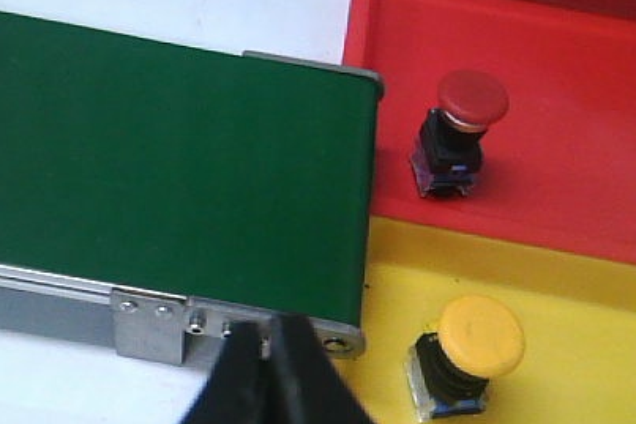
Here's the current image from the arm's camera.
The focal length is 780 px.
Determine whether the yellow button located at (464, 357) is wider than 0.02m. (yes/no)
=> yes
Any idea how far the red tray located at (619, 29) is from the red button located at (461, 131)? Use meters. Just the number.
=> 0.229
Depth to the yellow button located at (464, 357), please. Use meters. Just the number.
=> 0.329
